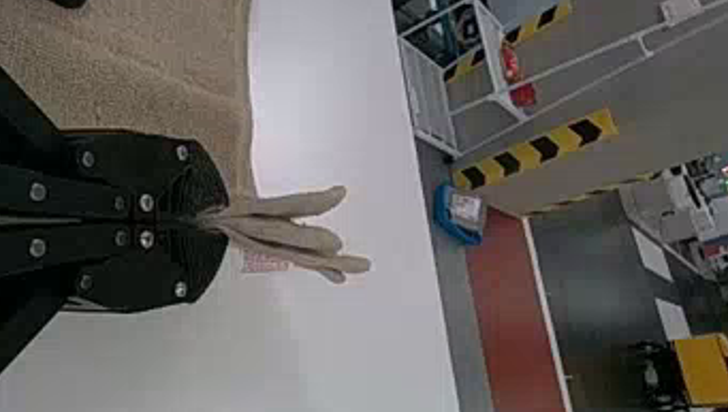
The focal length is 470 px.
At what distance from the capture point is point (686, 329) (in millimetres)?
6724

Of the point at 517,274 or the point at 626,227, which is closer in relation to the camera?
the point at 517,274

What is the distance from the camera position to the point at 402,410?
394 millimetres

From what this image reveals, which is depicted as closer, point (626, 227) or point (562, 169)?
point (562, 169)

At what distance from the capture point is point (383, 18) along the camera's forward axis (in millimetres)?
613

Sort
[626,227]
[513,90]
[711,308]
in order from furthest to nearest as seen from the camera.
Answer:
[711,308], [626,227], [513,90]

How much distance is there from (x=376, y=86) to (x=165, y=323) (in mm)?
369

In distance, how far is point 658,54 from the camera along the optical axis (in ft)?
5.997

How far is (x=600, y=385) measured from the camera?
3212 mm

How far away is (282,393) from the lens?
313 mm

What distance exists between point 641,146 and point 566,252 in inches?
62.54

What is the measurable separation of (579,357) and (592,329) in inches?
18.62

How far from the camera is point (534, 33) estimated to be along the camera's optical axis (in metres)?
2.264

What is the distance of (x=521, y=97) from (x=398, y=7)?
2.517 ft

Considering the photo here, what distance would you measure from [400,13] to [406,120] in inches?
85.22

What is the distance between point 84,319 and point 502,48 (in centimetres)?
215.0

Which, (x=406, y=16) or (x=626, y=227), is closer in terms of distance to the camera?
(x=406, y=16)

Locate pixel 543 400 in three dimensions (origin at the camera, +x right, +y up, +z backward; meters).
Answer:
(0.971, -1.053, -2.435)

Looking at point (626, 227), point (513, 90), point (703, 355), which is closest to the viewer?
point (513, 90)

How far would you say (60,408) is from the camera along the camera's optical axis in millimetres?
216

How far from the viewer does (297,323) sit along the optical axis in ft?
1.123

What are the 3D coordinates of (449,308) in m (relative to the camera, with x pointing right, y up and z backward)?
(0.379, -0.454, -2.027)

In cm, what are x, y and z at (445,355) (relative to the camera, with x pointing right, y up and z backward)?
(8.3, -15.3, -46.6)
